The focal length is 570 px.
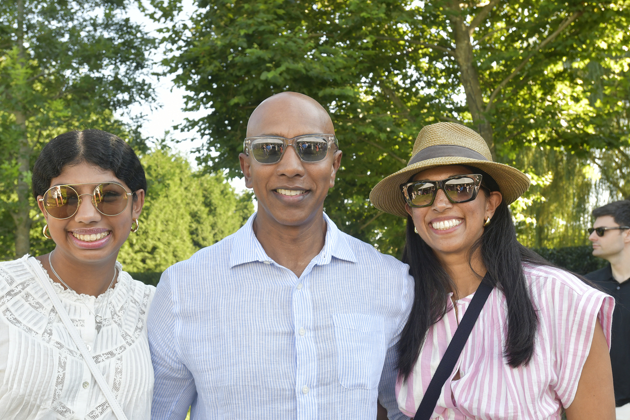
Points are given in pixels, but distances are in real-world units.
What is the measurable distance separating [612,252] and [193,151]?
320 inches

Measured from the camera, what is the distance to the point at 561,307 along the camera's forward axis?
226 centimetres

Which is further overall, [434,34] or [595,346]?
[434,34]

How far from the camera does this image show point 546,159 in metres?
16.3

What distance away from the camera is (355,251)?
8.13 ft

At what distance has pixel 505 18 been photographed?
12.2 meters

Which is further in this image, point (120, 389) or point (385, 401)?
point (385, 401)

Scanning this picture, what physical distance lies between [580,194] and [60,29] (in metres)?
14.1

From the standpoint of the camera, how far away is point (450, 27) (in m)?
11.3

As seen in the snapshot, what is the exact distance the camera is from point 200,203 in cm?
3297

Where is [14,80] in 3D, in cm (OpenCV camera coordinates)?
(-528, -228, 983)

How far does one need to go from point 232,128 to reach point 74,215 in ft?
28.2

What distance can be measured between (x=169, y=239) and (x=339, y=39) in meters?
18.9

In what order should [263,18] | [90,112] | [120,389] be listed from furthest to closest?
[90,112] → [263,18] → [120,389]

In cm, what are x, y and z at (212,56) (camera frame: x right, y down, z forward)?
(-175, -261, 966)

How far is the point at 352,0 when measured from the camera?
9639mm

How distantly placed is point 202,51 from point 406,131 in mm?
3689

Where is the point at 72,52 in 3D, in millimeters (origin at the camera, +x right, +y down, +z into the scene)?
(-4818, -3123, 11156)

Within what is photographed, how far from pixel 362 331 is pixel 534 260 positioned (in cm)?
89

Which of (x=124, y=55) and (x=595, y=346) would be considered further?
(x=124, y=55)

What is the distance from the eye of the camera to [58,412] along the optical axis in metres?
1.89

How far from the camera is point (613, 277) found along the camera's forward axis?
511 centimetres

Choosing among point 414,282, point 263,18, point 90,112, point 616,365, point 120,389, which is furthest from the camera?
point 90,112
